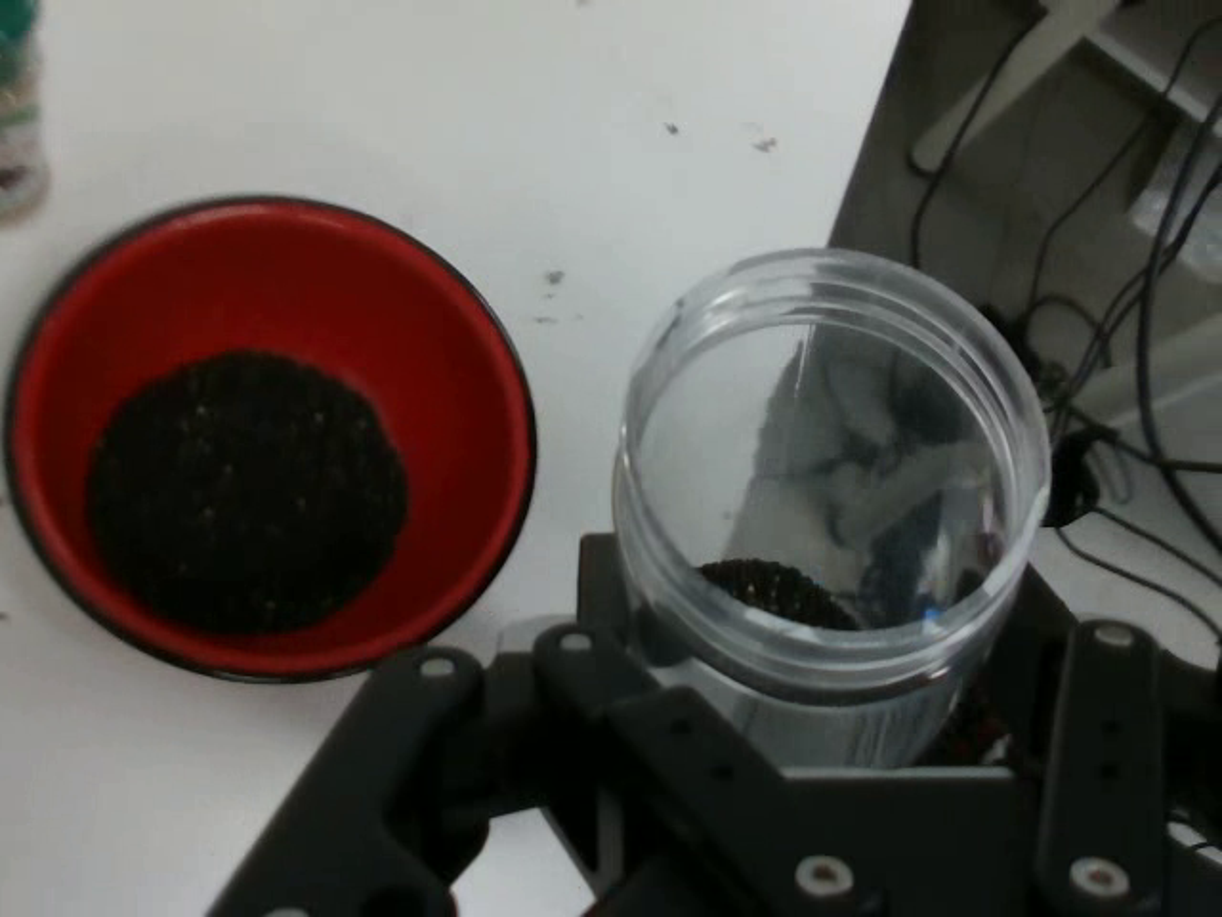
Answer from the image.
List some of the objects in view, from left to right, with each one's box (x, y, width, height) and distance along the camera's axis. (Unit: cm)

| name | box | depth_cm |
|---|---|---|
| bottle with green cap | [0, 0, 48, 218] | 37.3 |
| red bowl | [6, 199, 531, 481] | 39.7 |
| black seeds | [86, 352, 321, 282] | 36.9 |

